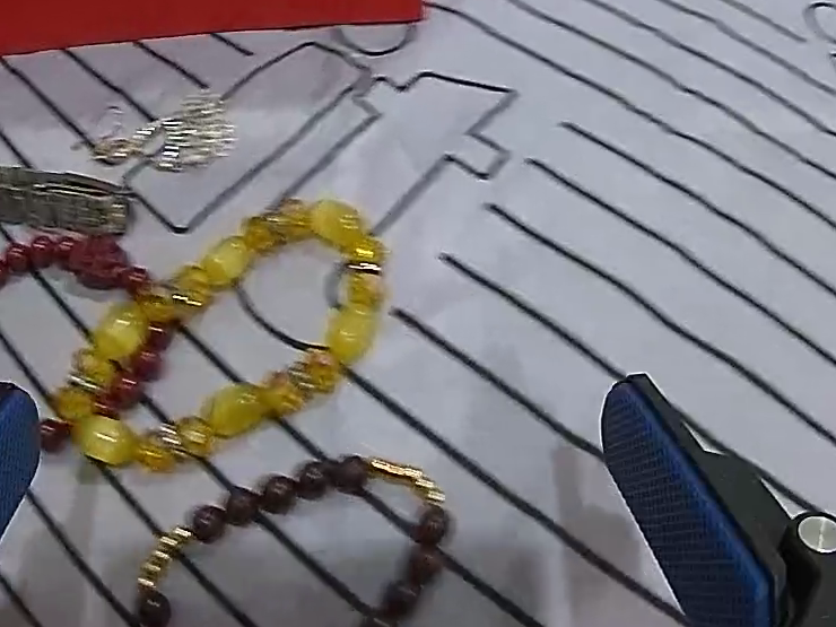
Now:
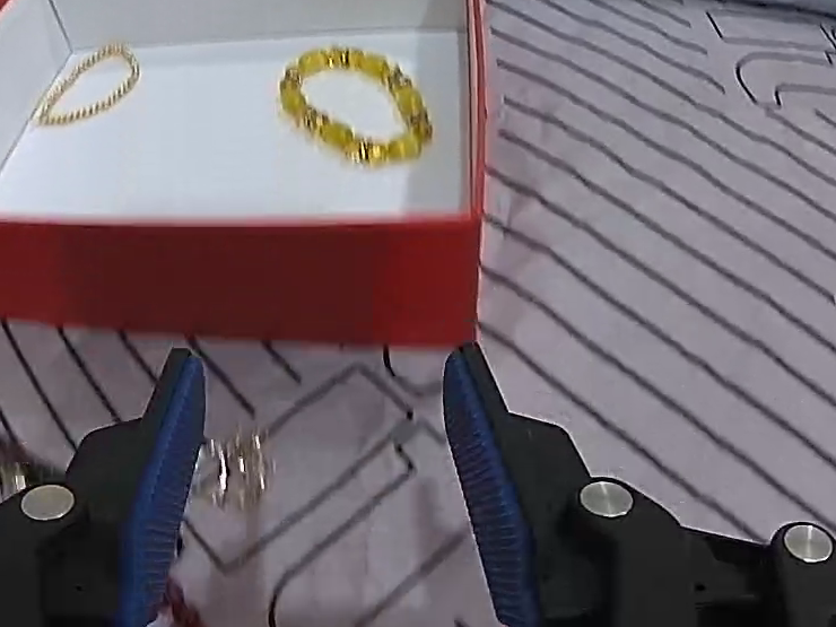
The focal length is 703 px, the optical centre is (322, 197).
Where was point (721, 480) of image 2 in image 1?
[693, 118]
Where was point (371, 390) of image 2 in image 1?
[325, 57]
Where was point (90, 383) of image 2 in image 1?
[34, 92]
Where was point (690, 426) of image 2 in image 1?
[653, 76]
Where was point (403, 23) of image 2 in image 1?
out of view
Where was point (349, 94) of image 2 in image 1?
out of view
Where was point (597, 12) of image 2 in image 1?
out of view
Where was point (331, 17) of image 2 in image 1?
out of view
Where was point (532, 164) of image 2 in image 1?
out of view
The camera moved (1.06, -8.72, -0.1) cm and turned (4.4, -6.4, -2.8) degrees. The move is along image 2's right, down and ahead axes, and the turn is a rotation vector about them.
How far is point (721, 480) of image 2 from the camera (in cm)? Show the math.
Same point in image 1: (693, 118)
Lens distortion: too large to triangulate
Depth ≈ 17.2 cm
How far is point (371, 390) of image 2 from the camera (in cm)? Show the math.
Same point in image 1: (325, 57)
Lens distortion: small
Without the rotation = (325, 57) rotated by (-4.4, 6.4, 2.8) degrees = (409, 114)
Parallax in y = 114 - 390 = -276 px
Pixels from centre = 114 - 197 = -83 px
Depth = (focal length × move down - pixels from centre × move ahead) / parallax = (703 × (-8.72) - (-83) × (-0.1)) / (-276) = (-6130.16 - 8.3) / (-276) = -6138.46 / (-276) = 22.2 cm
